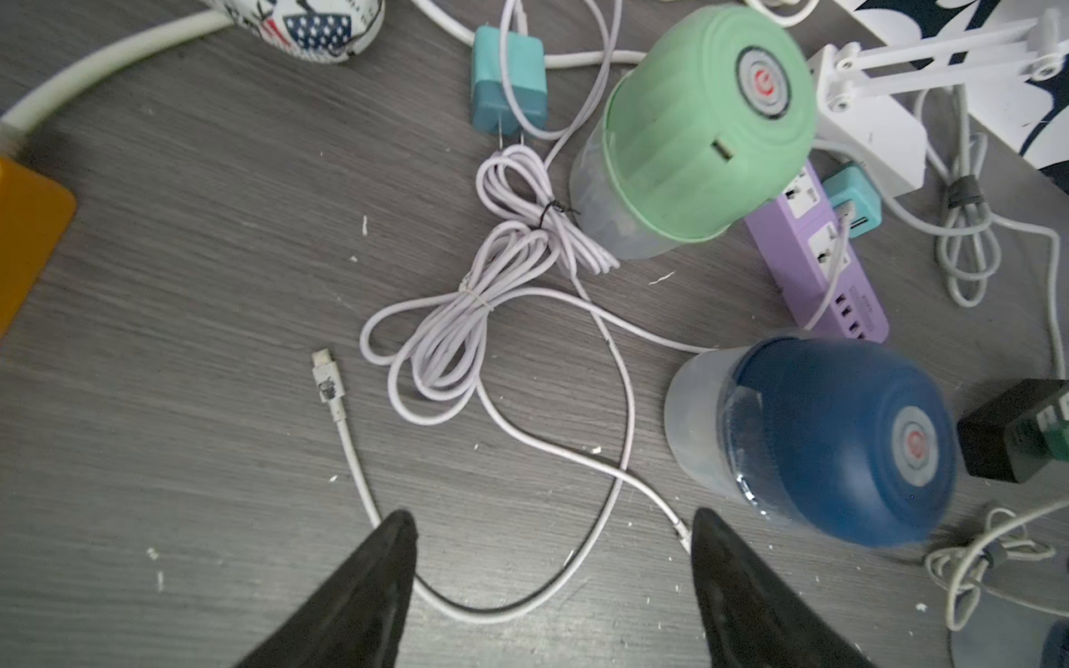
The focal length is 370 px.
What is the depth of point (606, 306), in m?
0.240
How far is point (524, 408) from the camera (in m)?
0.213
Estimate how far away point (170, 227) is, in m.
0.168
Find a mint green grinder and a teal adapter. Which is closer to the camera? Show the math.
Mint green grinder: pixel (699, 142), depth ≈ 14.4 cm
Teal adapter: pixel (848, 186), depth ≈ 28.5 cm
Comparison: 14.4 < 28.5
Closer to the camera: mint green grinder
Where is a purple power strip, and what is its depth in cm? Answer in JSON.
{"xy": [792, 226], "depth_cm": 26.1}
